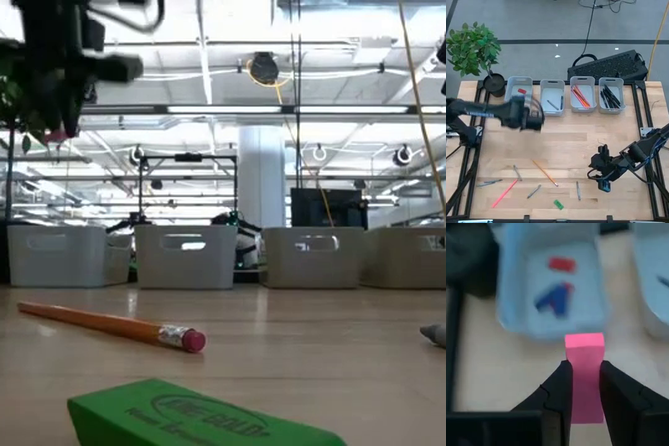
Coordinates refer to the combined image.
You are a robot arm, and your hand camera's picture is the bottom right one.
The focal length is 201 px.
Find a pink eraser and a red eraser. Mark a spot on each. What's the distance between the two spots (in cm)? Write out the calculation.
Pink eraser: pixel (585, 371), depth ≈ 10.1 cm
Red eraser: pixel (561, 265), depth ≈ 34.6 cm
Difference across the image ≈ 14.2 cm
Depth difference = 34.6 − 10.1 = 24.5 cm
Straight-line distance = √(difference across the image² + depth difference²) = √(14.2² + 24.5²) = 28.3 cm
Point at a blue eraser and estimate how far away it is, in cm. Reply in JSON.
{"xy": [555, 297], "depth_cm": 33.1}
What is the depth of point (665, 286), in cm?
30.3
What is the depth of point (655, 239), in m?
0.329
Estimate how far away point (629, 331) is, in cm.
29.6
